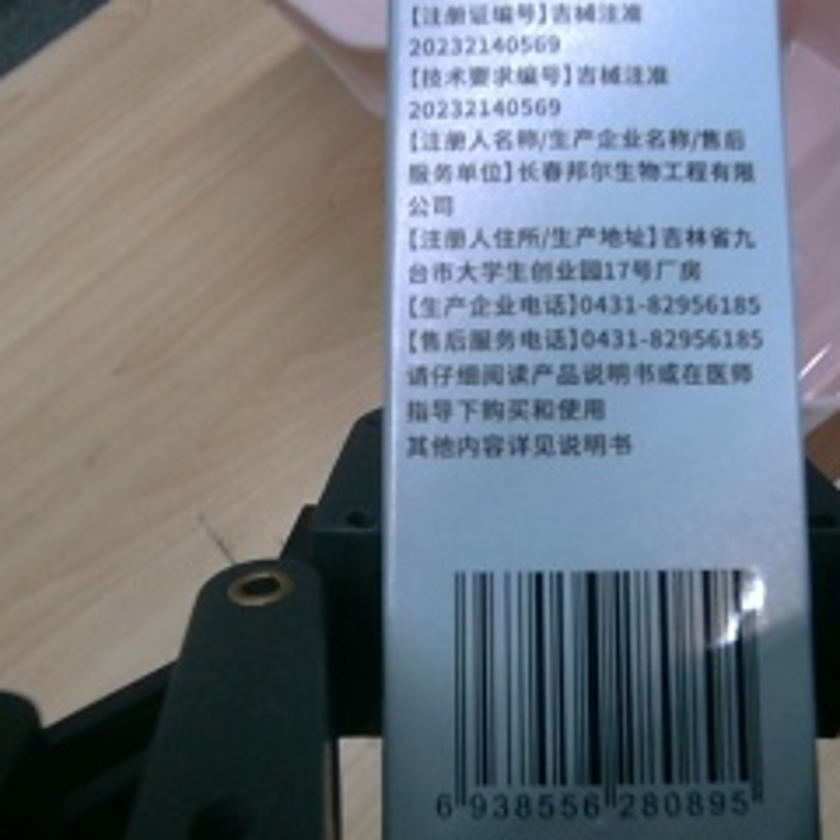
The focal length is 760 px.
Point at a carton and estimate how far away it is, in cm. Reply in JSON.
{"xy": [593, 316], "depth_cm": 7.3}
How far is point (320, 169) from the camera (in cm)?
36.8
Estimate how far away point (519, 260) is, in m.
0.074
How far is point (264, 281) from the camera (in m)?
0.352
